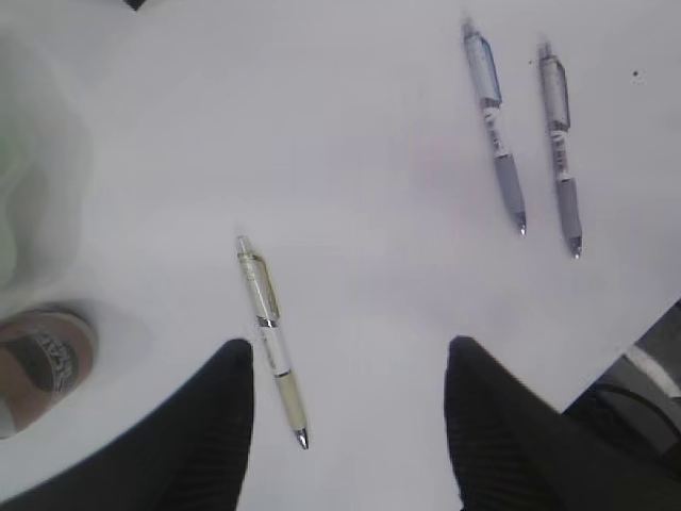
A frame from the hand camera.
The camera is separated from the white pen at pixel (x=554, y=84) by fourteen inches.
Along its own axes, the gripper should go toward the white pen at pixel (x=554, y=84) by five inches to the right and two inches up.
